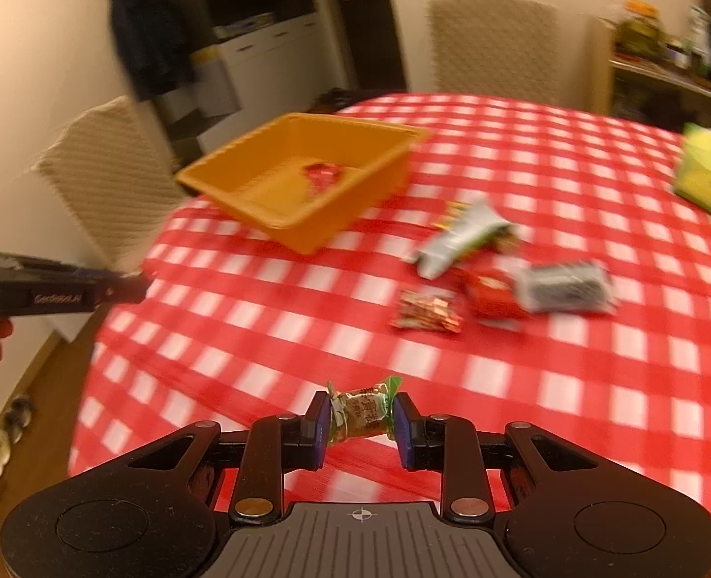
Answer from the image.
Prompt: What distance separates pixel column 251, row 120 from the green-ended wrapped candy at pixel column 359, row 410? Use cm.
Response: Close to 251 centimeters.

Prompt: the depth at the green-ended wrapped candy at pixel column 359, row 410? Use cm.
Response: 13 centimeters.

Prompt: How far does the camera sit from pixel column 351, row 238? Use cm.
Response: Pixel column 351, row 238 sits about 37 centimeters away.

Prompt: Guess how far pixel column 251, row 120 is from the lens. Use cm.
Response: About 223 centimeters.

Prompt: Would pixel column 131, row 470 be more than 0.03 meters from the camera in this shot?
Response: Yes

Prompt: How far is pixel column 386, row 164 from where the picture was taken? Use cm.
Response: Its depth is about 34 centimeters.

